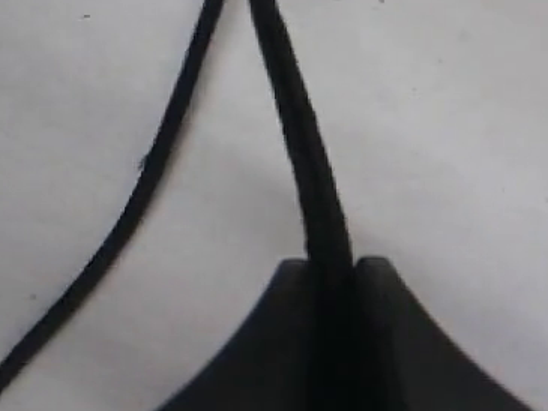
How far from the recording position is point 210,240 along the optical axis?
0.259 metres

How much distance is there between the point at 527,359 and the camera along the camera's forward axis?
0.257m

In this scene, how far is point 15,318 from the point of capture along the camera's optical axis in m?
0.262

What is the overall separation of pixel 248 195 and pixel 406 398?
7.27 inches

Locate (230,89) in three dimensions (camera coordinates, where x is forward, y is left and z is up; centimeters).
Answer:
(25.7, 1.5, 4.1)

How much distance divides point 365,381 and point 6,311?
0.644 ft

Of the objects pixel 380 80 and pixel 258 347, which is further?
pixel 380 80

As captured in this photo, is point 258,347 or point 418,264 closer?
point 258,347

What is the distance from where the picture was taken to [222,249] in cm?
25.9

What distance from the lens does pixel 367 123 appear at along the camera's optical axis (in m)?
0.256

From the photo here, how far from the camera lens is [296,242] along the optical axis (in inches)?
10.18

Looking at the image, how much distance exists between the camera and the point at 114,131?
25.9cm

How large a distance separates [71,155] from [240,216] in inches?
2.45

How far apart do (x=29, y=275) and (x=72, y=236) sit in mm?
19

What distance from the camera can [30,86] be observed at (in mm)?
259

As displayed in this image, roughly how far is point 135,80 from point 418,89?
9.9 cm

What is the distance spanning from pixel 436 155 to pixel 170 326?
0.358ft

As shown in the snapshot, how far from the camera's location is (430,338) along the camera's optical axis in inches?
3.55

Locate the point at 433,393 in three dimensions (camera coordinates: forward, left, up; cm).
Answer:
(7.7, -1.6, -1.9)

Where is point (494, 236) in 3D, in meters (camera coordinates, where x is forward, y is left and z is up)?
(0.256, -0.077, -0.011)

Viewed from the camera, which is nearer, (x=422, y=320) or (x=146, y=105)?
(x=422, y=320)
